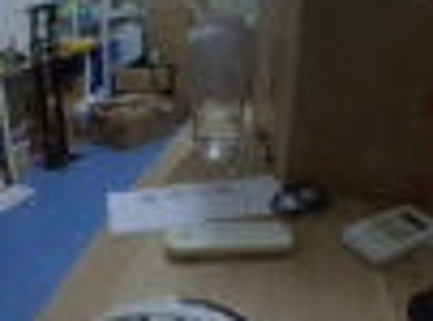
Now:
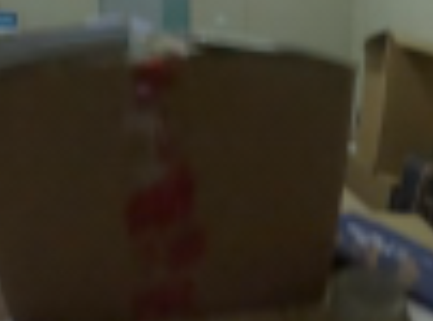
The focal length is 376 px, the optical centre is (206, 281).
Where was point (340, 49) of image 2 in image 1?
out of view
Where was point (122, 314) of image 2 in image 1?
[389, 189]
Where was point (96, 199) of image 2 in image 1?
[409, 80]
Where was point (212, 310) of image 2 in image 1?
out of view
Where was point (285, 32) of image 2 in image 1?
hidden
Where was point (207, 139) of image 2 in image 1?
out of view
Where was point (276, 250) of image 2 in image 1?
out of view
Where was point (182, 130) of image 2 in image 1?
out of view
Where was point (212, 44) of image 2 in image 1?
out of view
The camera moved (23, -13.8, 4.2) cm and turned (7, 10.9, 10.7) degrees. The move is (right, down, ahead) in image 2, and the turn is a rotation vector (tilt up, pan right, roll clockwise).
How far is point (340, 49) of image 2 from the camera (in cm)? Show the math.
Same point in image 1: out of view, so can't triangulate
Depth by eye ≈ 309.1 cm
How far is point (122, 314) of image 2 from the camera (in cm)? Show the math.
Same point in image 1: (389, 189)
Lens distortion: too large to triangulate
Depth by eye ≈ 44.5 cm
